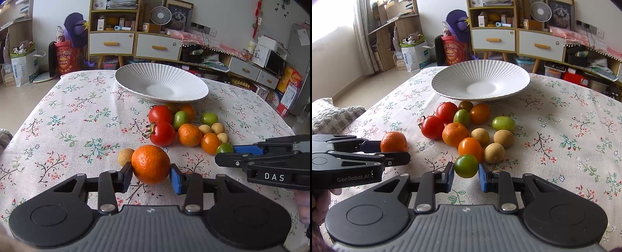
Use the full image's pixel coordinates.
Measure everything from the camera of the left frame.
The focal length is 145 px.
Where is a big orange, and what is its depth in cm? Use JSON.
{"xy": [150, 164], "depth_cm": 13.1}
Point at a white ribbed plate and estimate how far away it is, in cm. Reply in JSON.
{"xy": [139, 79], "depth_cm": 32.2}
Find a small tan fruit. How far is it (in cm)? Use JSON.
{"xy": [125, 156], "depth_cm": 16.1}
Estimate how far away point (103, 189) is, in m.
0.078
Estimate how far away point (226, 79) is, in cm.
119.4
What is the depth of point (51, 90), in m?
0.291
